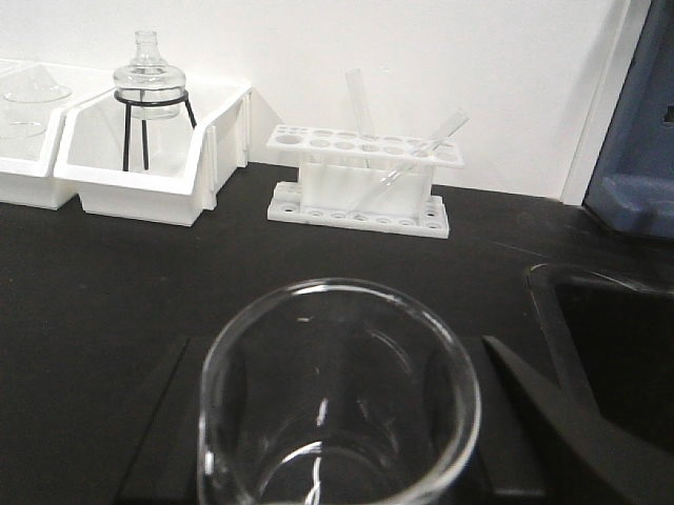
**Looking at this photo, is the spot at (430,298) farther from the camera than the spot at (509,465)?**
Yes.

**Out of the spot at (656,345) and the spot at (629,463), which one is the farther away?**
The spot at (656,345).

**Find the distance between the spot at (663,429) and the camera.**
64.4 centimeters.

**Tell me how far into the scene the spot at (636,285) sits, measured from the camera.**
56.8 centimeters.

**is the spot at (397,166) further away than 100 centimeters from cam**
No.

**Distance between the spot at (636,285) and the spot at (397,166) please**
28.9 centimeters.

